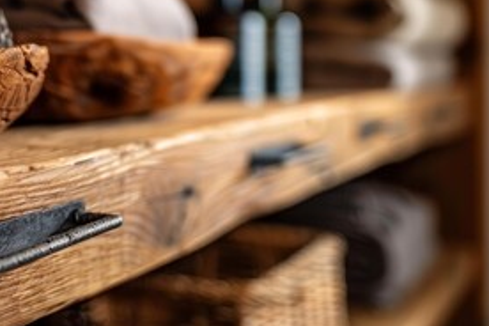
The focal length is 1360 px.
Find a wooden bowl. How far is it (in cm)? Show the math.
Pixel: (123, 75)
Edges: (43, 84), (227, 66)
Apparent size = sqrt((227 - 43)^2 + (84 - 66)^2) = 185 px
True size: about 17.3 cm
Distance = focal length * true size / apparent size = 1360 * 17.3 / 185 = 127.2 cm
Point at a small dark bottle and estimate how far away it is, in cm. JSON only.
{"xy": [243, 38], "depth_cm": 176.6}
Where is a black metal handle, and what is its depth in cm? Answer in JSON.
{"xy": [13, 243], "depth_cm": 91.9}
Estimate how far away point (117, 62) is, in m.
1.260
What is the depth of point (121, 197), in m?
1.050
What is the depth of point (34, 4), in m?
1.279
